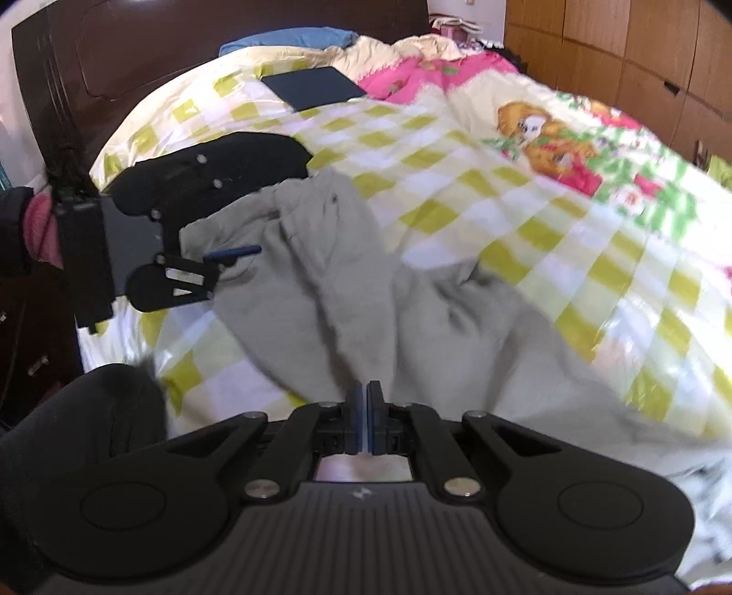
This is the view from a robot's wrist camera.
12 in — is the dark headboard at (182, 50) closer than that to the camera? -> no
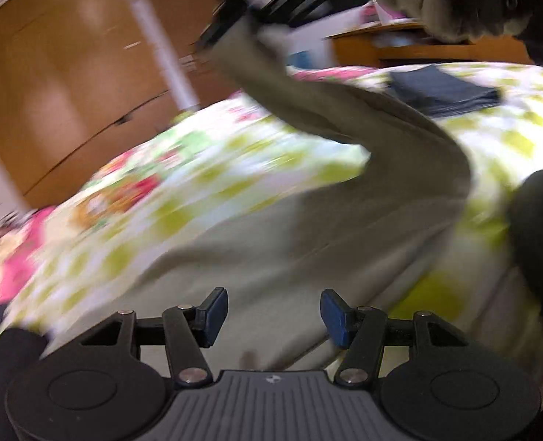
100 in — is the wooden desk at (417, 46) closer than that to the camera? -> yes
